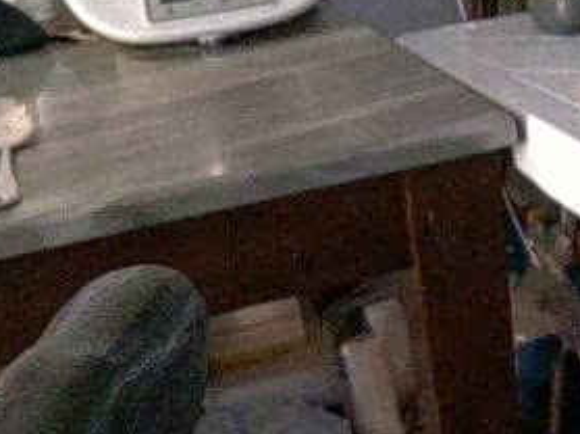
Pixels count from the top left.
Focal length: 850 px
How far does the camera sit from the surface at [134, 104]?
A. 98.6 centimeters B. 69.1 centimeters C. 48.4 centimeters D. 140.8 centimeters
B. 69.1 centimeters
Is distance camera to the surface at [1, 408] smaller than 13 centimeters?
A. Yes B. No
A. Yes
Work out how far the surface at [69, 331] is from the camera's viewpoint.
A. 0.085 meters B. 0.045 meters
A. 0.085 meters
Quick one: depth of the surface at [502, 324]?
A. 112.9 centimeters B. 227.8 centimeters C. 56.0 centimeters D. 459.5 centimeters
C. 56.0 centimeters
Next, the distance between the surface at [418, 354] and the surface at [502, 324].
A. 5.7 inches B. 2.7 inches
B. 2.7 inches
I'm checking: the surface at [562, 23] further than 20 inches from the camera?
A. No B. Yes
B. Yes
